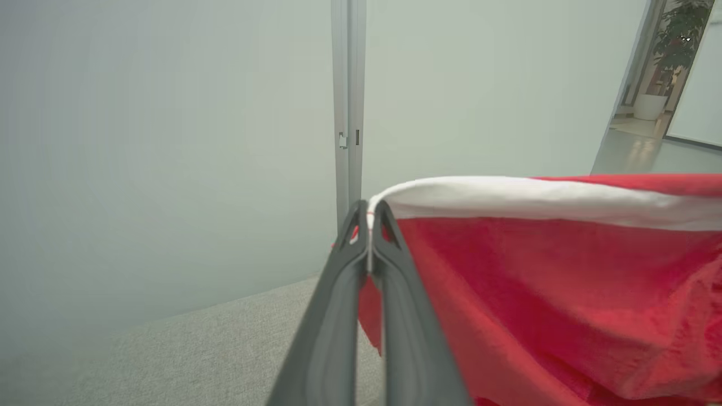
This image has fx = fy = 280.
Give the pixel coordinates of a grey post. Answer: (349, 101)
